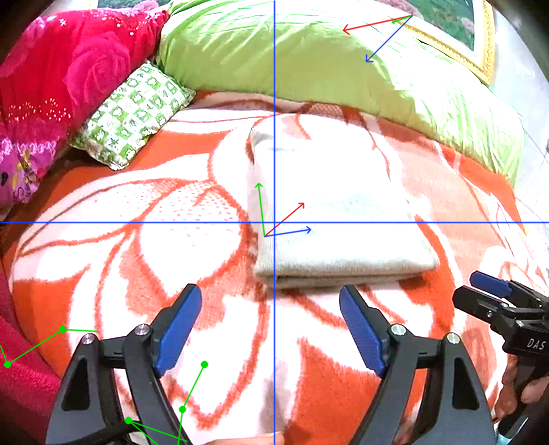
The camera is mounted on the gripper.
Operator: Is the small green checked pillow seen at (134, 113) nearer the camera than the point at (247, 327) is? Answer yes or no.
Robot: No.
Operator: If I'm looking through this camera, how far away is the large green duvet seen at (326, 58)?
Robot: 437 millimeters.
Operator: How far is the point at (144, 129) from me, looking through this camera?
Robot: 451 millimeters.
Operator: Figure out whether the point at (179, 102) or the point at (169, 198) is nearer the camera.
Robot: The point at (169, 198).
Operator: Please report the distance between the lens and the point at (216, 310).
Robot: 211 millimeters.
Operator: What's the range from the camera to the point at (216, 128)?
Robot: 505 millimeters.
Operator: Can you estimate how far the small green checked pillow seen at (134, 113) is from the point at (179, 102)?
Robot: 169 millimeters.
